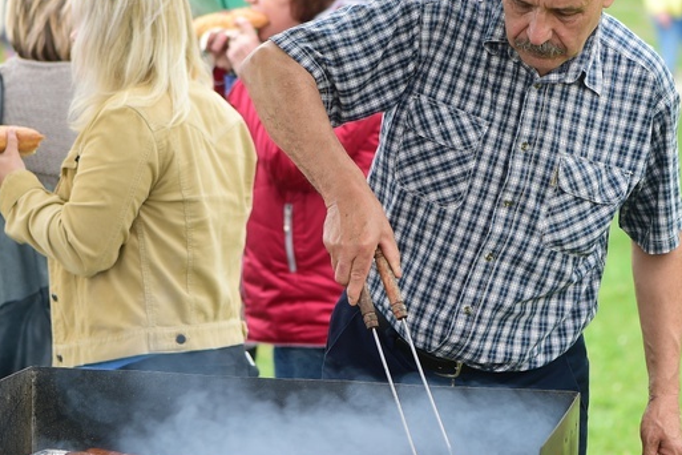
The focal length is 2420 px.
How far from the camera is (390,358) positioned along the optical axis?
6208 mm

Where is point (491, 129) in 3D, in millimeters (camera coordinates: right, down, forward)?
(357, -232, 5757)

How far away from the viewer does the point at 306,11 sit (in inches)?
346

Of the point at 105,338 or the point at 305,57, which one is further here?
the point at 105,338

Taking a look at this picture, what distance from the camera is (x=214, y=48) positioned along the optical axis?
857cm

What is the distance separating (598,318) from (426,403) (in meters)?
8.55

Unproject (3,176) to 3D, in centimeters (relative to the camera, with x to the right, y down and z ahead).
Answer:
(-95, -14, 678)

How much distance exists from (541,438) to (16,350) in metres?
2.47

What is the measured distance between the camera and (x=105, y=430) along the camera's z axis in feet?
20.5

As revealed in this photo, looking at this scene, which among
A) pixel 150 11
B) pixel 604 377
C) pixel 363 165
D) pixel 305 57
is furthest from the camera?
pixel 604 377

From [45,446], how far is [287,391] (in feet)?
2.36

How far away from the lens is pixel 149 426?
6241mm

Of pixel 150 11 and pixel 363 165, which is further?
pixel 363 165

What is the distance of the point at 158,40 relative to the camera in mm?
6759

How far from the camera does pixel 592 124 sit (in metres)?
5.74

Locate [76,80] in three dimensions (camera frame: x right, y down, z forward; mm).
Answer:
(-756, -420, 6899)

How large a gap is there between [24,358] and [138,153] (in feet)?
4.59

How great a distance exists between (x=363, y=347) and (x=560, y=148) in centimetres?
91

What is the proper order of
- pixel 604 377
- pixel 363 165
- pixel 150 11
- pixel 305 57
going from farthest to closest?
pixel 604 377, pixel 363 165, pixel 150 11, pixel 305 57

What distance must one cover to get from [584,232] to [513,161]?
25 centimetres

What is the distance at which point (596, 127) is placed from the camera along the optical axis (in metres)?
5.75

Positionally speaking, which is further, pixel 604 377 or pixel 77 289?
pixel 604 377

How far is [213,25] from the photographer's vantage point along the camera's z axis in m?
8.73
